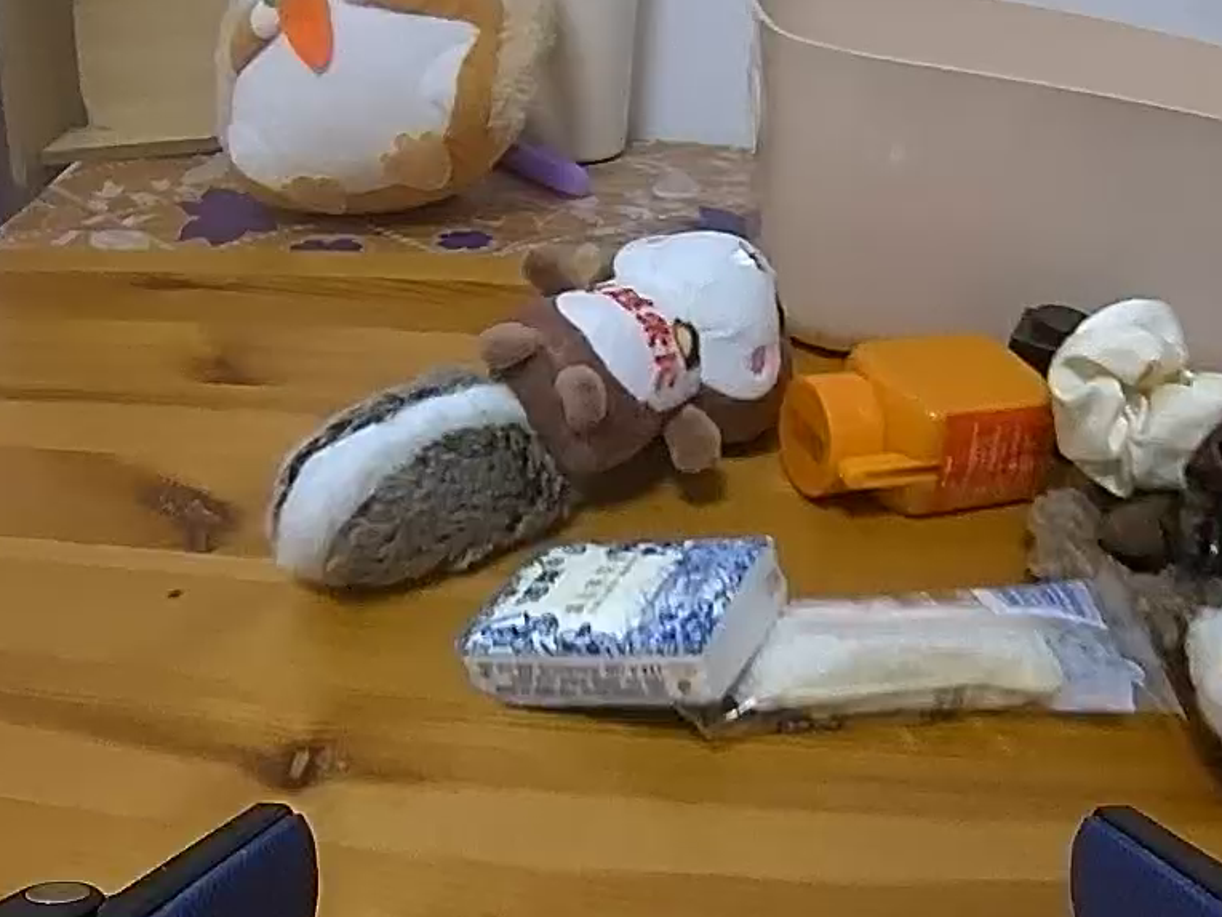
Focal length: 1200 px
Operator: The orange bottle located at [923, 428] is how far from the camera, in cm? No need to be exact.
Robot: Roughly 34 cm.
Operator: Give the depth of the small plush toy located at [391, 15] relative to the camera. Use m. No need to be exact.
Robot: Roughly 0.46 m.
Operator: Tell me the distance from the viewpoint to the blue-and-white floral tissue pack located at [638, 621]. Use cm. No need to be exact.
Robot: Roughly 26 cm.
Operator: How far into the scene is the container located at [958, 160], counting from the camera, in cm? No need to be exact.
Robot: Roughly 38 cm.
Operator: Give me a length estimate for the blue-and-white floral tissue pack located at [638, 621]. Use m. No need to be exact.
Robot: Roughly 0.07 m.
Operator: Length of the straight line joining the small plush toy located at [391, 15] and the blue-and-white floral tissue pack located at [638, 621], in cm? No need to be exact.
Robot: Roughly 33 cm.
